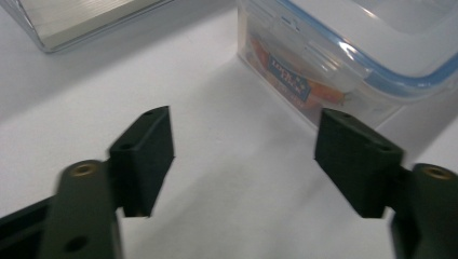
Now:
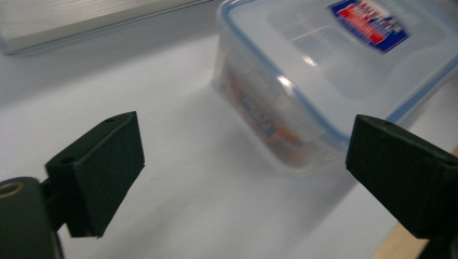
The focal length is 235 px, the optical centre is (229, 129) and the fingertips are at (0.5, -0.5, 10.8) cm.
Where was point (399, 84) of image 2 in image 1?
out of view
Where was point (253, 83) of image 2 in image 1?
[278, 39]
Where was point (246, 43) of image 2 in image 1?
out of view
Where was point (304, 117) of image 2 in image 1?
[341, 60]
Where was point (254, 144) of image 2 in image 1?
[288, 113]
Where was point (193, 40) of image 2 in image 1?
[215, 17]
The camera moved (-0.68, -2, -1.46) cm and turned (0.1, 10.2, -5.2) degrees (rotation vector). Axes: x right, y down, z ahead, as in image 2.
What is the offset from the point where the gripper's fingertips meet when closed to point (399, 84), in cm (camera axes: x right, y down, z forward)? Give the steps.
Same point in image 1: out of view, so can't triangulate
Depth ≈ 14.4 cm
Right of the camera = (x − centre x) × depth ÷ focal length = (399 − 229) × 14.4 ÷ 235 = 10.4 cm
Down from the camera = (y − centre y) × depth ÷ focal length = (84 − 129) × 14.4 ÷ 235 = -2.8 cm
From the fingertips = (right, down, depth) − fingertips = (10.4, -2.8, 14.4) − (0.5, -0.5, 10.8) = (9.9, -2.3, 3.6) cm
Would the fingertips close on that exact spot? no
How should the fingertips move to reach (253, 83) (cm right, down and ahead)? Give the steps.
Same point in image 1: (278, 39)
Lens distortion: small
Without the rotation = (278, 39) rotated by (-0.1, -10.2, 5.2) degrees = (243, 44)
Parallax in y = 44 − 83 = -39 px
Pixels from centre = 44 − 129 = -85 px
Depth = (focal length × move down − pixels from centre × move ahead) ÷ parallax = (235 × (-2) − (-85) × (-1.46)) ÷ (-39) = (-470 − 124.1) ÷ (-39) = -594.1 ÷ (-39) = 15.2 cm
Right of the camera = (x − centre x) × depth ÷ focal length = (253 − 229) × 15.2 ÷ 235 = 1.6 cm
Down from the camera = (y − centre y) × depth ÷ focal length = (83 − 129) × 15.2 ÷ 235 = -3.0 cm
From the fingertips = (right, down, depth) − fingertips = (1.6, -3.0, 15.2) − (0.5, -0.5, 10.8) = (1.1, -2.5, 4.4) cm
Would the fingertips close on that exact spot? no
